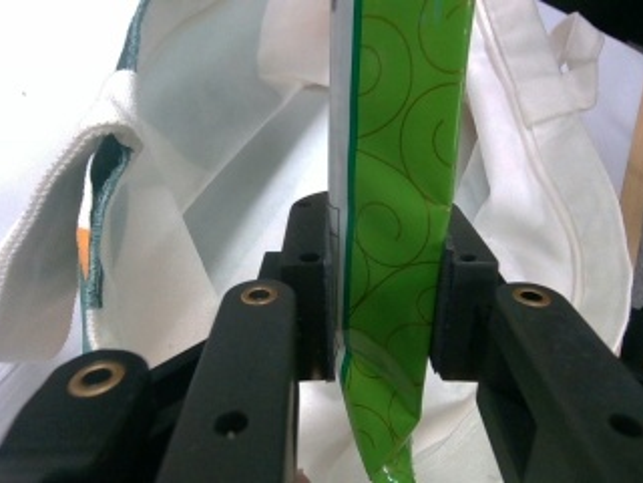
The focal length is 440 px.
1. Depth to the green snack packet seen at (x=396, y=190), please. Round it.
The green snack packet seen at (x=396, y=190) has a depth from the camera of 0.08 metres.
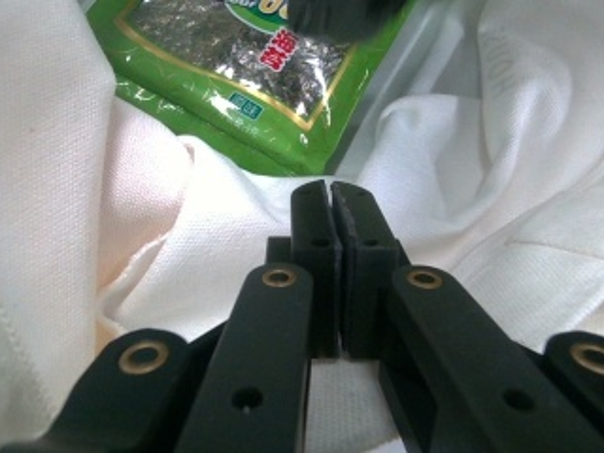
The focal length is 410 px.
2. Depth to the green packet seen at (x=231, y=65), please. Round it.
The green packet seen at (x=231, y=65) has a depth from the camera of 0.15 metres.
